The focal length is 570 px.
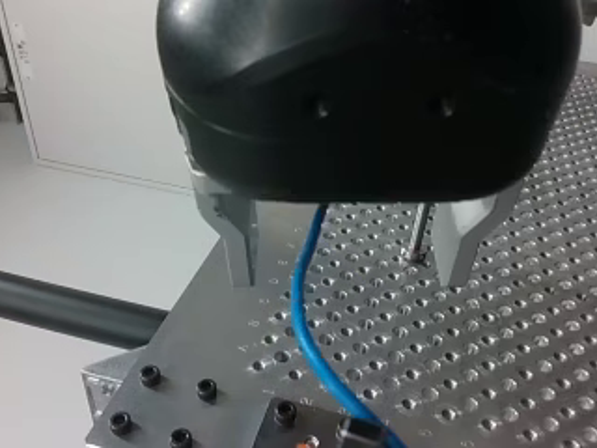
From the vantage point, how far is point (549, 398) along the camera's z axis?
11.87 inches

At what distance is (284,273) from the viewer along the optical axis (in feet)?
1.206

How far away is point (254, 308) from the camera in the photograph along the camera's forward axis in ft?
1.115

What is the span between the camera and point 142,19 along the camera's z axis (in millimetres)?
1374

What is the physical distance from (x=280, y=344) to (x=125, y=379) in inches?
3.30

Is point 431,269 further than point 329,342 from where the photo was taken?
Yes

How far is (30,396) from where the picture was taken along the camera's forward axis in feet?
3.585

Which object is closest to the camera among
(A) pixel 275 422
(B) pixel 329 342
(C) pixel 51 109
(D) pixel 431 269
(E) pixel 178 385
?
(A) pixel 275 422

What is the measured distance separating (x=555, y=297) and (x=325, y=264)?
0.150 metres

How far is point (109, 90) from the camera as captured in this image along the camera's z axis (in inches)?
59.54

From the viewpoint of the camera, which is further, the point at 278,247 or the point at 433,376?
the point at 278,247

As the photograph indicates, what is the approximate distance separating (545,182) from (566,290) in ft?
0.486

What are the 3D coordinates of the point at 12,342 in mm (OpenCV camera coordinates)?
(-598, 248, 1190)

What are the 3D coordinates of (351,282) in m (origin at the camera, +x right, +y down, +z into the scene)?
(0.034, 0.038, 0.365)

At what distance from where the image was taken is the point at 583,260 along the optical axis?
40.1 cm

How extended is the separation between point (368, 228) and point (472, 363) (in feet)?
0.435

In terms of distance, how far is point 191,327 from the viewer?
1.063 feet

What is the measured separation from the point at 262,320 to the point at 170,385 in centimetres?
6.7

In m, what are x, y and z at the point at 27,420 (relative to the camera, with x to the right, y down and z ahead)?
(-0.502, 0.365, 1.051)

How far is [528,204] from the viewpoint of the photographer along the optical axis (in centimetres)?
45.9

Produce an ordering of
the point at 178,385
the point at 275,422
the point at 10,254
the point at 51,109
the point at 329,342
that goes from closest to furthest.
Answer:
the point at 275,422 < the point at 178,385 < the point at 329,342 < the point at 10,254 < the point at 51,109

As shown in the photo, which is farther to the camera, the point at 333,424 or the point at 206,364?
the point at 206,364

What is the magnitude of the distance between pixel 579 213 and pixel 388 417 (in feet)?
0.874
